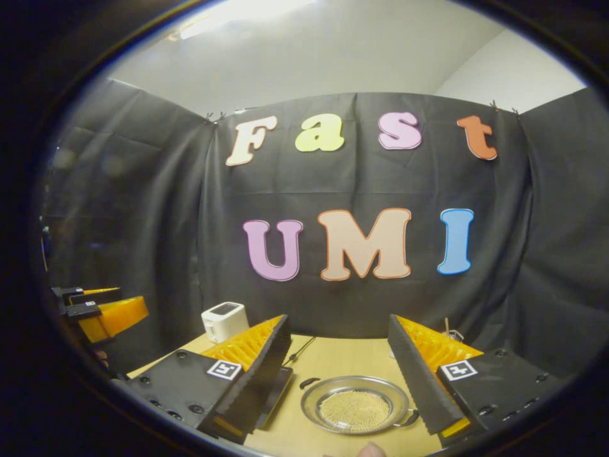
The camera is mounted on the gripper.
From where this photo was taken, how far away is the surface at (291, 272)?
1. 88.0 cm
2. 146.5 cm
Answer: 1.
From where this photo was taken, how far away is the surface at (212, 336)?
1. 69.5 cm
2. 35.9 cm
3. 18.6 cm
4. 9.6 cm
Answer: 1.
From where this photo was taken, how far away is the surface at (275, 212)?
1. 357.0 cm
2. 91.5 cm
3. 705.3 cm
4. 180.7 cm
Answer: 2.
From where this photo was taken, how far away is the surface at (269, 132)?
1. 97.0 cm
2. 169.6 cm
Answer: 1.
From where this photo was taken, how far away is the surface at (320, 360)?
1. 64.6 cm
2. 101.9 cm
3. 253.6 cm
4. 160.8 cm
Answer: 1.
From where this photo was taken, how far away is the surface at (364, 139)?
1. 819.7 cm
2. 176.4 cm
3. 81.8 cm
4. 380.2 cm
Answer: 3.
